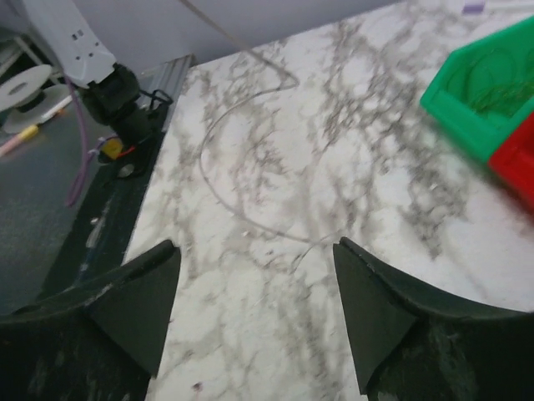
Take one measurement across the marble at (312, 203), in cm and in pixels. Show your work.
Actual size ≈ 46.5 cm
Endpoints: (141, 211), (506, 194)
Size in the image = √((506 − 141)² + (211 − 194)²) = 365 px
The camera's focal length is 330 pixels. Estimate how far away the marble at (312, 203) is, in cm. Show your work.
Depth = focal length × actual size / size in the image = 330 × 46.5 / 365 = 42.0 cm
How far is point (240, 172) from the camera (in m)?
0.476
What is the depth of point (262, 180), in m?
0.451
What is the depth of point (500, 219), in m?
0.316
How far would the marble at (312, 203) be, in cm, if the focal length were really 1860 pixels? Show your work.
Depth = focal length × actual size / size in the image = 1860 × 46.5 / 365 = 237.0 cm
